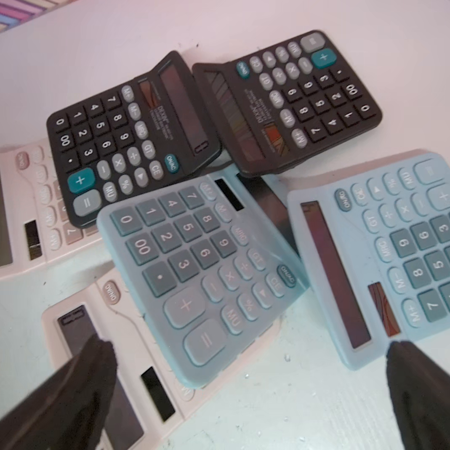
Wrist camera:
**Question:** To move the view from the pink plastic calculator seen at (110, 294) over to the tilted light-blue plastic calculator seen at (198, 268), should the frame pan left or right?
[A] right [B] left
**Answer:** A

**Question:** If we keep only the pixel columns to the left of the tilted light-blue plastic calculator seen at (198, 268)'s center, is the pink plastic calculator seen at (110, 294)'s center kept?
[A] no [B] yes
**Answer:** B

